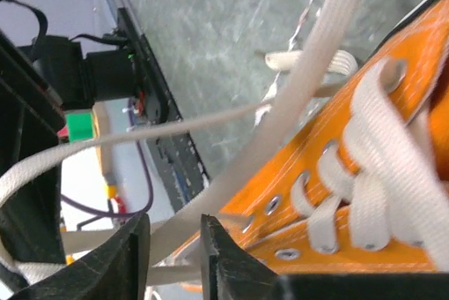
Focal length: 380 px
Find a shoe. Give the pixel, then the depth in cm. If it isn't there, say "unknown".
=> (444, 166), 9 cm
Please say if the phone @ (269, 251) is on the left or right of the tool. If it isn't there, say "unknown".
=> unknown
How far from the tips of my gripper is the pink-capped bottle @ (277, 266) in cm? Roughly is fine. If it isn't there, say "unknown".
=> unknown
